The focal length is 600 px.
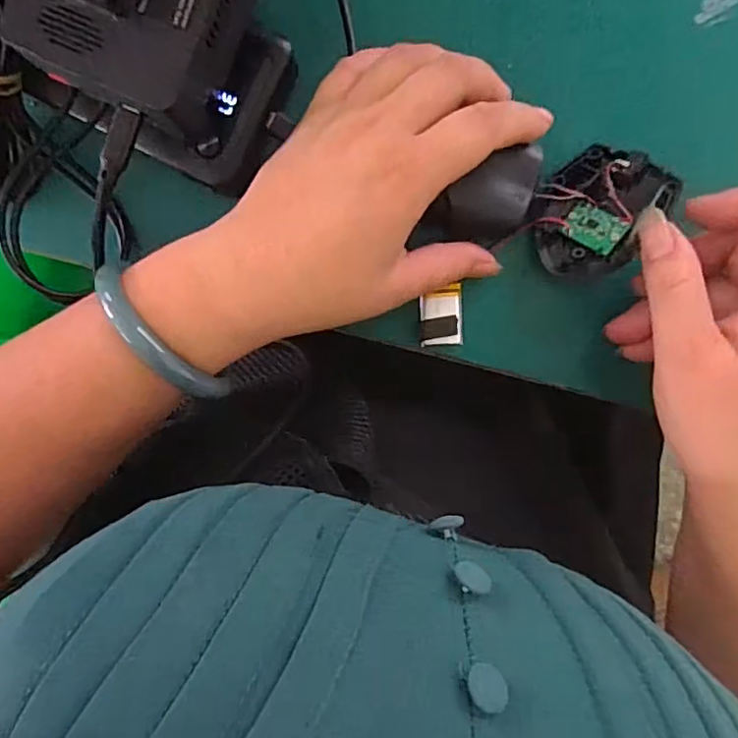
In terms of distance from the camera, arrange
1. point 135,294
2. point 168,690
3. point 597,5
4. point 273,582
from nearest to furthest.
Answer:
point 168,690
point 273,582
point 135,294
point 597,5

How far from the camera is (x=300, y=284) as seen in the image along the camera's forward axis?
8.99 inches

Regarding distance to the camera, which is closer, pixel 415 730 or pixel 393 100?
pixel 415 730

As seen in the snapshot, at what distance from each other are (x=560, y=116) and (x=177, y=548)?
25.1 cm

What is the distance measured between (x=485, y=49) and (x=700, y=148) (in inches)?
4.36

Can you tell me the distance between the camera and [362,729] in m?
0.145

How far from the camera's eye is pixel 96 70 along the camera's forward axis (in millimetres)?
222

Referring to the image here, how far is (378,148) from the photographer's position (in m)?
0.228

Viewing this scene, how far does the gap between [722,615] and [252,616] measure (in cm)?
20.6

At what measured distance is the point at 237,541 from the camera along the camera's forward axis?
168 mm

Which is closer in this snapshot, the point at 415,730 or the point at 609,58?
the point at 415,730

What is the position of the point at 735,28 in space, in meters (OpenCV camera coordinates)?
(0.164, -0.153, 0.283)

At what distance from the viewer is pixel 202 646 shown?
14.3 centimetres

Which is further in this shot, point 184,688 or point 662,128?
point 662,128

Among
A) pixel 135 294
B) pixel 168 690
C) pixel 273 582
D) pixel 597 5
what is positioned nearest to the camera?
pixel 168 690

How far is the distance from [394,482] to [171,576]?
0.134 m

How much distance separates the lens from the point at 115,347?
0.749ft

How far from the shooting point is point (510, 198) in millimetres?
273

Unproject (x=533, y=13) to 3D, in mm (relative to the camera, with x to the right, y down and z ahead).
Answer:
(74, -162, 283)

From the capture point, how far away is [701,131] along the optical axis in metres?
0.291

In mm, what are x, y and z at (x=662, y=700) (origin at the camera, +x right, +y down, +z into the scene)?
(84, 96, 174)

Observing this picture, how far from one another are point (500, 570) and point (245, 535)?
0.285ft

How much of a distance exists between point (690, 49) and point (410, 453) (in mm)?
225
